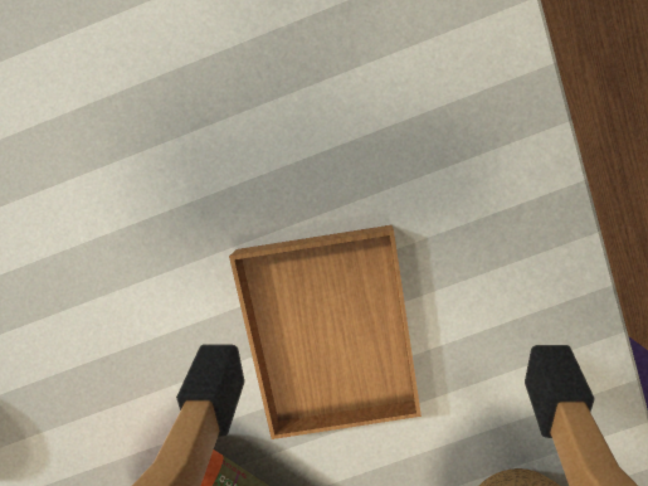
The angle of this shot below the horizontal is 78 deg.
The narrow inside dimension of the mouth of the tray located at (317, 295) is 62 mm.
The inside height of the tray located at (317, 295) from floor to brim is 11 mm.
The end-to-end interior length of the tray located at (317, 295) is 79 mm.
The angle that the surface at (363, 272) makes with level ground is 0 deg.
